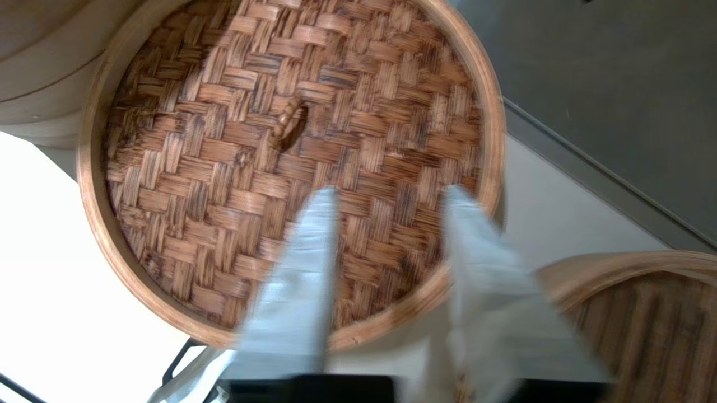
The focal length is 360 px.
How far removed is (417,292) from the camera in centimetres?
20.2

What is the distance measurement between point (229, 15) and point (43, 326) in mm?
345

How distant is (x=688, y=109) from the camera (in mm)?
344

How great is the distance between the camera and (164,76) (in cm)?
23.3

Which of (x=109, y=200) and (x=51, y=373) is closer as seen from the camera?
(x=109, y=200)

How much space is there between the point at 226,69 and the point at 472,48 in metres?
0.156

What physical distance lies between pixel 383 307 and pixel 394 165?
0.083 metres

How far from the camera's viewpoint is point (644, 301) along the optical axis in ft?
0.748

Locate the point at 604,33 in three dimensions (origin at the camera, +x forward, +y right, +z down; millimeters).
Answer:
(362, 247, -171)

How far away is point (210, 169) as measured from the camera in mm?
219

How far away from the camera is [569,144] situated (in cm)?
34.5

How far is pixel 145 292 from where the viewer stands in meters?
0.208

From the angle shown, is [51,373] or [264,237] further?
[51,373]

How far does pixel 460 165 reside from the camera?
0.724ft

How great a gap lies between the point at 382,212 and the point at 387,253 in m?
0.024

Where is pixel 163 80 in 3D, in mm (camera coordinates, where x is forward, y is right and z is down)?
(233, -128, -79)

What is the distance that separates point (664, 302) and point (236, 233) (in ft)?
0.888

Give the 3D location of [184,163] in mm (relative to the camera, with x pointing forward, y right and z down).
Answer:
(222, -109, -24)

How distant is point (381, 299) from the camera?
20.8 centimetres

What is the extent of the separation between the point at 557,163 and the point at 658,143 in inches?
3.86

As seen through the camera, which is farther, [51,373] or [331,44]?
[51,373]
